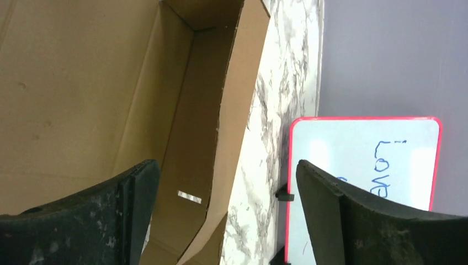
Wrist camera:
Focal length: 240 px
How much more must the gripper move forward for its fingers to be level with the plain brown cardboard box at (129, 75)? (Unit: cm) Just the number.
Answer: 9.4
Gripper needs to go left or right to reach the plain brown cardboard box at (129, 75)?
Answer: left
